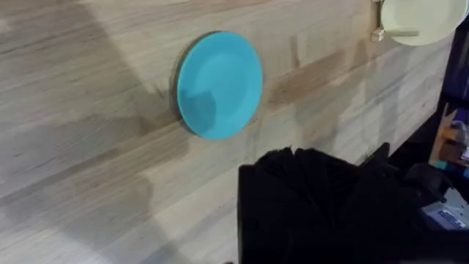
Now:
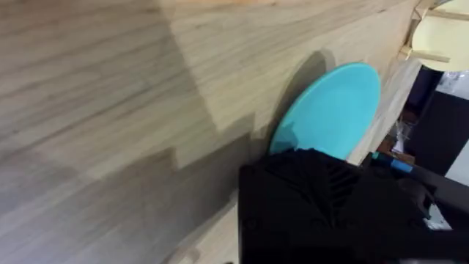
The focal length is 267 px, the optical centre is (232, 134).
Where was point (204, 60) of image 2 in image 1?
[92, 24]
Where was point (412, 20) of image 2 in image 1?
[376, 3]
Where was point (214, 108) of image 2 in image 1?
[110, 55]
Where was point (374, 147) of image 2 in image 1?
[394, 139]
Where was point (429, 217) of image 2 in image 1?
[444, 200]
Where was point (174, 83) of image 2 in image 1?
[71, 36]
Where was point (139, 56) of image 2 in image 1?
[43, 19]
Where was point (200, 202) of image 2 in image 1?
[119, 122]
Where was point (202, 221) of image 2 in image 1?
[126, 138]
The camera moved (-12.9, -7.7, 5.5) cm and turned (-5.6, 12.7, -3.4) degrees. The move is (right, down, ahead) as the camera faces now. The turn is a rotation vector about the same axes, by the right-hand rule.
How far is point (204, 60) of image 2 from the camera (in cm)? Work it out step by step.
Match in image 1: (92, 24)
Lens distortion: small
Without the rotation = (92, 24) rotated by (5.6, -12.7, 3.4) degrees = (4, -42)
Parallax in x = 4 - 204 = -200 px
Pixels from centre = 4 - 232 = -228 px
Depth = (focal length * move right - pixels from centre * move ahead) / parallax = (267 * (-12.9) - (-228) * 5.5) / (-200) = (-3444.3 - (-1254)) / (-200) = -2190.3 / (-200) = 11.0 cm
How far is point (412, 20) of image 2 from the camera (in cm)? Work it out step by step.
Match in image 1: (376, 3)
Lens distortion: small
Without the rotation = (376, 3) rotated by (5.6, -12.7, 3.4) degrees = (319, -10)
Parallax in x = 319 - 412 = -93 px
Pixels from centre = 319 - 232 = 87 px
Depth = (focal length * move right - pixels from centre * move ahead) / parallax = (267 * (-12.9) - 87 * 5.5) / (-93) = (-3444.3 - 478.5) / (-93) = -3922.8 / (-93) = 42.2 cm
